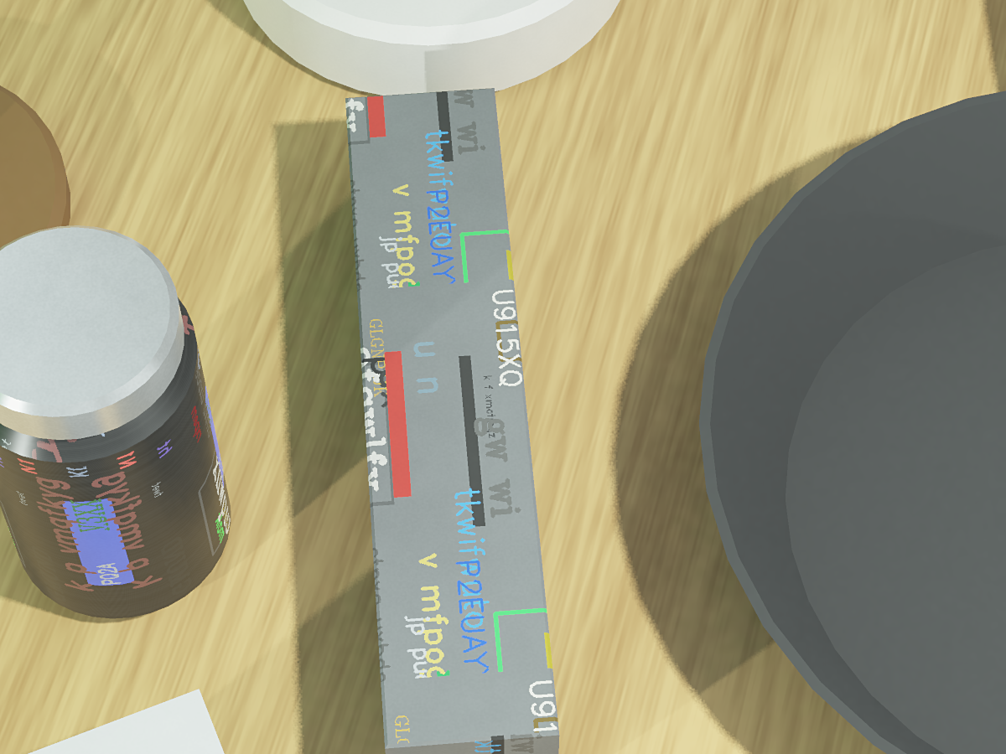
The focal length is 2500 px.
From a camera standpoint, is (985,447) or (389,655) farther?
(985,447)

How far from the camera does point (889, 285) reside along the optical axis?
74.3cm

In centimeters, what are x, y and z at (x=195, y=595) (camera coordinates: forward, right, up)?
(69.8, -8.6, -6.1)

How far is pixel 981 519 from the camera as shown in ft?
2.31

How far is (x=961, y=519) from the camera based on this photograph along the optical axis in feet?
2.31

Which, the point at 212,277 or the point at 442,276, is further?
the point at 212,277

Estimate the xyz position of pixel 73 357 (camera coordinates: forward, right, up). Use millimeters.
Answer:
(605, -104, 5)

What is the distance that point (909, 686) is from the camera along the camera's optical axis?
2.224ft

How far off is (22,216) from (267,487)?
0.12 m

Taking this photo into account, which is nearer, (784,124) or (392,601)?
(392,601)

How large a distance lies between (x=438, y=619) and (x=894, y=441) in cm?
15.3

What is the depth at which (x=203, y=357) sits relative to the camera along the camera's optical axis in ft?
2.42

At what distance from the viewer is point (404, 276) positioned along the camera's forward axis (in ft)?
2.31

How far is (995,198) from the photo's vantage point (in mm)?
745

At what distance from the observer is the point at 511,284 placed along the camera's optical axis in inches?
27.70

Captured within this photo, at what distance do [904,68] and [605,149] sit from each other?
0.331 feet

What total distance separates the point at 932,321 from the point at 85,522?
0.26 metres
